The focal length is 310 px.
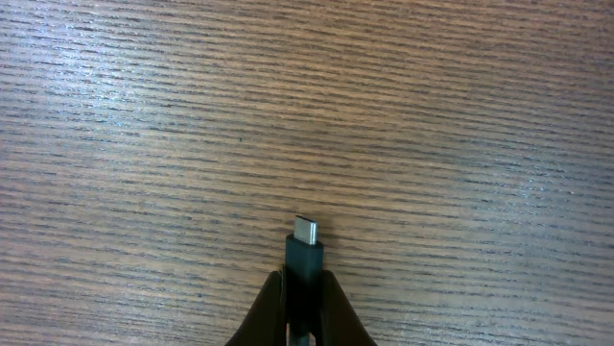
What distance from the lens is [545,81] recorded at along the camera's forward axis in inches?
3.48

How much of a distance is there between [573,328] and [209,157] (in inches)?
5.00

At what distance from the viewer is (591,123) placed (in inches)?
3.54

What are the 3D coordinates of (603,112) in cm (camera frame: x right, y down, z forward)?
(8.7, -1.7, 8.9)

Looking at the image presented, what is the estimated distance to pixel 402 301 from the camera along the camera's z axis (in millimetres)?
98

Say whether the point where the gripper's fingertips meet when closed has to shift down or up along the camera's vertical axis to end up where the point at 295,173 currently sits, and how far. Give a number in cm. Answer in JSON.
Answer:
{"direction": "up", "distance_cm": 3.4}

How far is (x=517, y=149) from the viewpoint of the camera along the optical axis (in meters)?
0.091

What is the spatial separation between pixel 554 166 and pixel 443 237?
0.126 feet

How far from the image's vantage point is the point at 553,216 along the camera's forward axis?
9.4 cm

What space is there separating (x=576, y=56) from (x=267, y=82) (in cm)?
8.8

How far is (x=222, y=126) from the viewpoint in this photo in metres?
0.091

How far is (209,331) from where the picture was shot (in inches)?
3.97

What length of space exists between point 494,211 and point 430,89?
0.138 ft

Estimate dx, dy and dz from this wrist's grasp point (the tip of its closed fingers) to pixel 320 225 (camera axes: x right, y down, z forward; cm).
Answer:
(0.5, -1.9, 0.0)

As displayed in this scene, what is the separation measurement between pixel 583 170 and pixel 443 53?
0.181 ft

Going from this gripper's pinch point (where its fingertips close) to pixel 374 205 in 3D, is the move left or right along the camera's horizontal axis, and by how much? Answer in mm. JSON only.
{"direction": "right", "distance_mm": 21}

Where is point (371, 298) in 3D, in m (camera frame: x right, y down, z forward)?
(0.021, 0.040, 0.098)

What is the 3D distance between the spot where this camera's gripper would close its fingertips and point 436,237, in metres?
0.044

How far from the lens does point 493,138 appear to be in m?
0.091

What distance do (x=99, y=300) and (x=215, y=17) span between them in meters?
0.095

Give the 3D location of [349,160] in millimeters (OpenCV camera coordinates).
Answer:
(14, -4, 93)

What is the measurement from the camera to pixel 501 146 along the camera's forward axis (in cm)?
9.1
